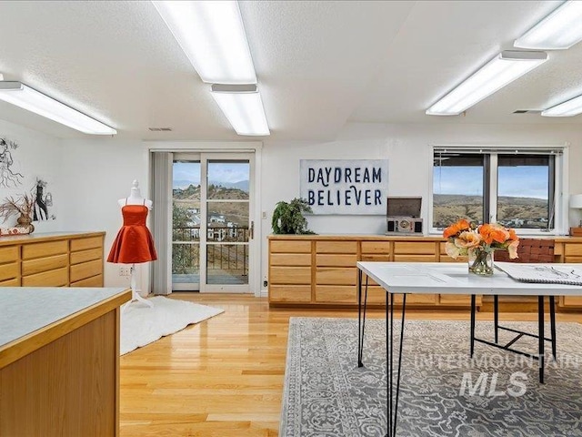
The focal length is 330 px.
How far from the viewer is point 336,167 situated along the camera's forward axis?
15.5 feet

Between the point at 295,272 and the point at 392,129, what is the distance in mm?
2426

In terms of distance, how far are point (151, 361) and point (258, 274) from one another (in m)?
2.26

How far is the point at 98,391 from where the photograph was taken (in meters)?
1.11

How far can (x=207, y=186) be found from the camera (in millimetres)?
5109

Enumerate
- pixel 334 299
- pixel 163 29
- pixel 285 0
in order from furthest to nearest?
pixel 334 299
pixel 163 29
pixel 285 0

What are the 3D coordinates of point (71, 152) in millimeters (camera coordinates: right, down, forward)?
(-3195, -959, 4844)

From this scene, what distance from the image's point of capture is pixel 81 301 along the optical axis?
107 cm

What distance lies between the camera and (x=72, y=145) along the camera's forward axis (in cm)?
484

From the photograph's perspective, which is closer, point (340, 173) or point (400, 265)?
point (400, 265)

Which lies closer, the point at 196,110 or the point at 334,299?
the point at 196,110

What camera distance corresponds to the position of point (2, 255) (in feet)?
10.4

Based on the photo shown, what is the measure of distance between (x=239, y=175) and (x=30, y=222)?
2752 millimetres

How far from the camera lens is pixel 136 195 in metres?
4.12

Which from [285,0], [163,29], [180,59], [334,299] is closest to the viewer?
[285,0]

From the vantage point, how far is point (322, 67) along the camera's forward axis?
237 centimetres

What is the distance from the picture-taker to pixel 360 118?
4488 mm

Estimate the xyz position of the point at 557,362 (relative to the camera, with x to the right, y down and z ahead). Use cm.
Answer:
(211, 114, 263)

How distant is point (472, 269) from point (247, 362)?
180cm

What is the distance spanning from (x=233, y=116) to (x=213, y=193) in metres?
1.95

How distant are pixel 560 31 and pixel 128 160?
16.1 feet

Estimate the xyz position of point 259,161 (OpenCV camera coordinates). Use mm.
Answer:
(-448, -812, 4758)

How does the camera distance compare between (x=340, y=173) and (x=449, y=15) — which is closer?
(x=449, y=15)
